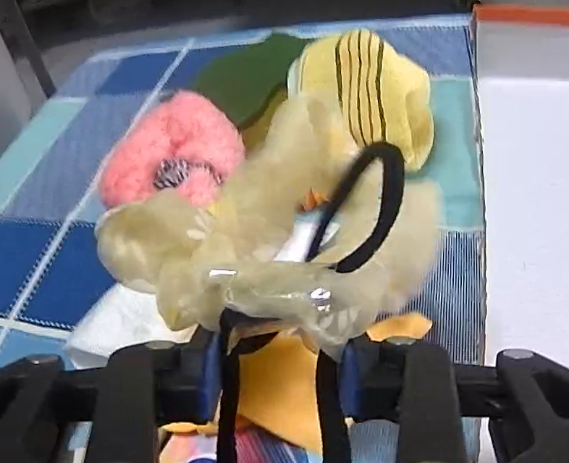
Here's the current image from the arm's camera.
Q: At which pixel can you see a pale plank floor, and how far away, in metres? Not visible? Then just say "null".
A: null
